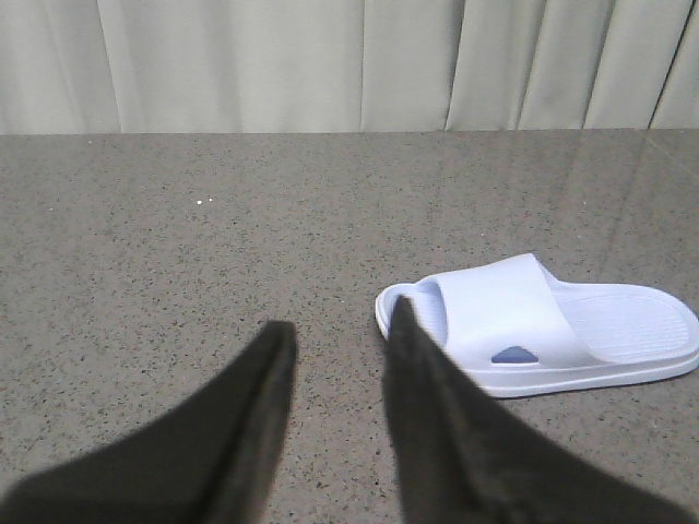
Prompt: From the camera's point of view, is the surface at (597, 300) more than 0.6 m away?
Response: No.

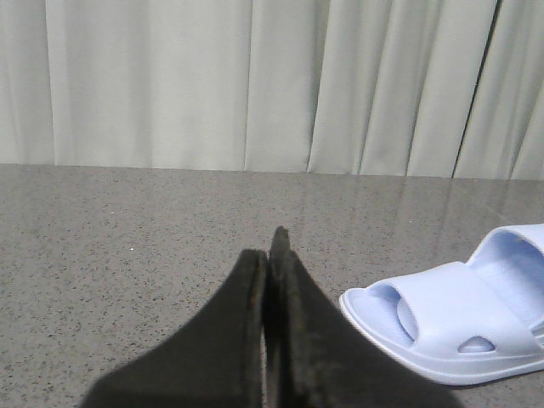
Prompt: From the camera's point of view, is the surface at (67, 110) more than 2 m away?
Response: No.

